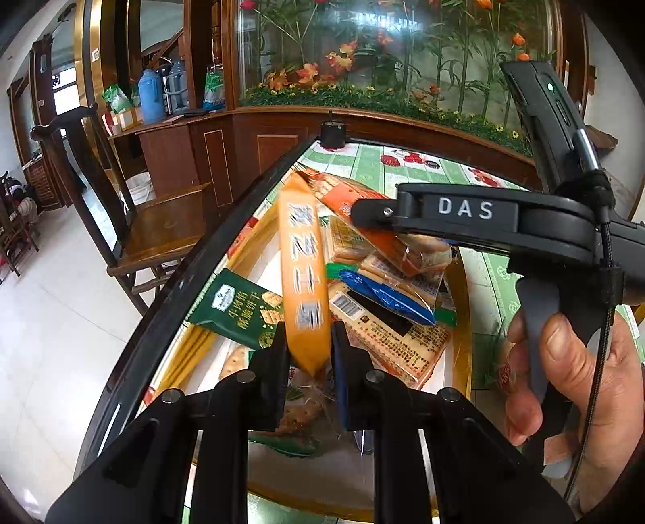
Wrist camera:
Q: Kindly provide the distance between the point at (414, 107) and the point at (267, 418). Give it in centimetres.
A: 135.8 centimetres
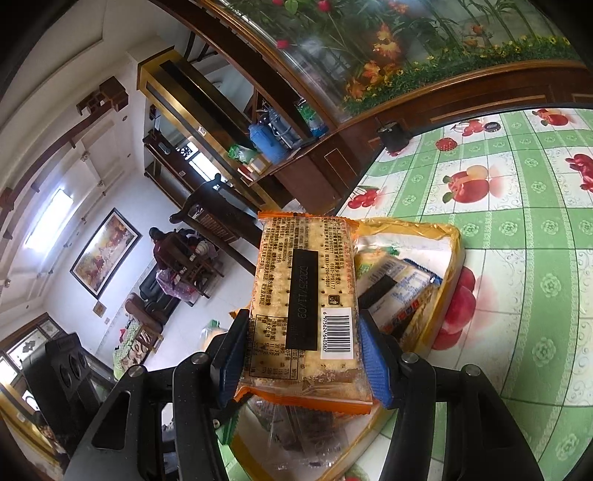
Q: Kindly provide the distance between the point at (125, 255) and the point at (259, 157). Give it in centimetres.
A: 393.7 centimetres
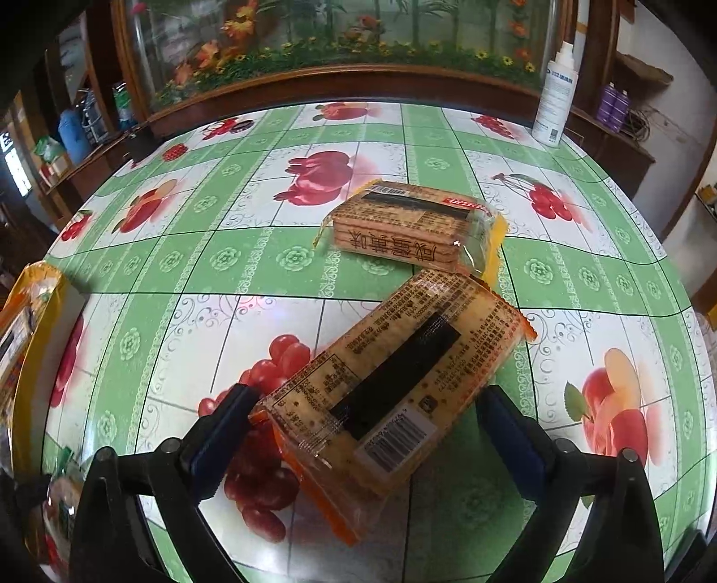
Q: Kindly provide the distance between the point at (444, 346) and the point at (426, 108). Give it in centimetres.
A: 37.7 centimetres
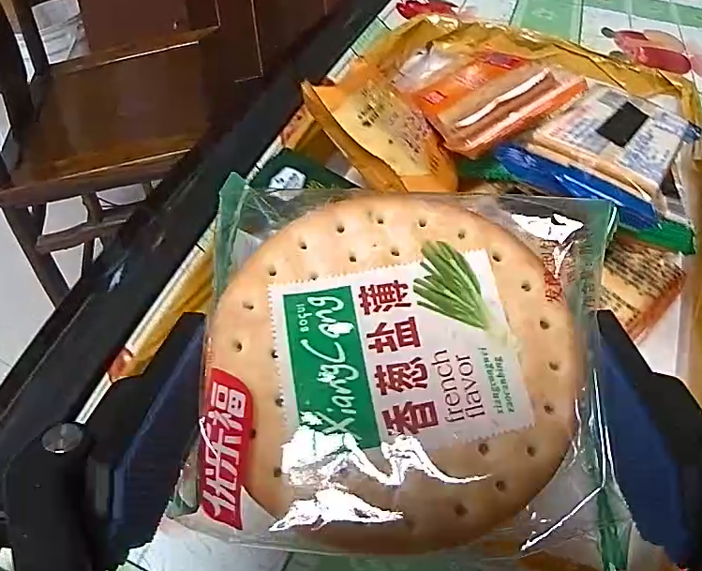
Q: Kindly provide the distance between the point at (204, 8) and the point at (11, 264). Give it in centimetres.
A: 84.6 centimetres
